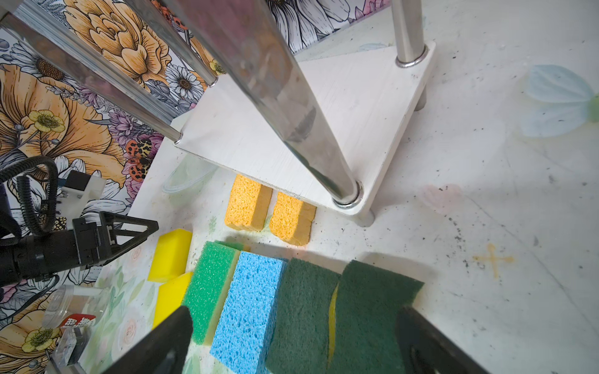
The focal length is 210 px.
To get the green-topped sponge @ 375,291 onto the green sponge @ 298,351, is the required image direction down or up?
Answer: down
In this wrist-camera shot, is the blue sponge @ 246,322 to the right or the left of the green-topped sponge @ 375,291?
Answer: left
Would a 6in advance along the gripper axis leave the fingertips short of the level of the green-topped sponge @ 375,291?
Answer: No.
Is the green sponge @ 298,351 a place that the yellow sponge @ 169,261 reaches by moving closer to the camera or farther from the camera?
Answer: closer
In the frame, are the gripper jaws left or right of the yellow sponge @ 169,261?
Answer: right
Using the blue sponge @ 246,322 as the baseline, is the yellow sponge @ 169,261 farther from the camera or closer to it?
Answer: farther
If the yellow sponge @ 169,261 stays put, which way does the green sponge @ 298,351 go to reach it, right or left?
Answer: left
